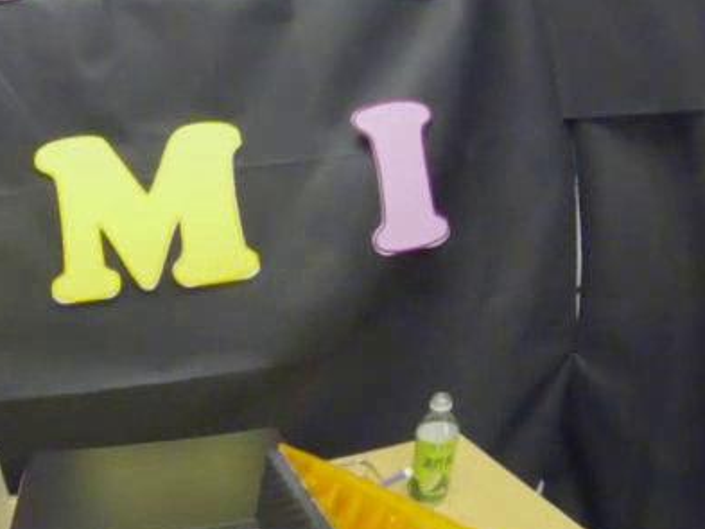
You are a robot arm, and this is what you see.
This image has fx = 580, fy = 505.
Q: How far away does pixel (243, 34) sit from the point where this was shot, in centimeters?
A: 84.2
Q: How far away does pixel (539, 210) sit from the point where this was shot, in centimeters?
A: 109.4
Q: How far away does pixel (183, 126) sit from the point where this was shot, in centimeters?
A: 82.0
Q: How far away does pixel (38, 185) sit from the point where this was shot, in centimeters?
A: 73.5
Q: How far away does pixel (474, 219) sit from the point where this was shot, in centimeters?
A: 104.9
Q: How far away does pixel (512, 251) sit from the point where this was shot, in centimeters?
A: 108.3
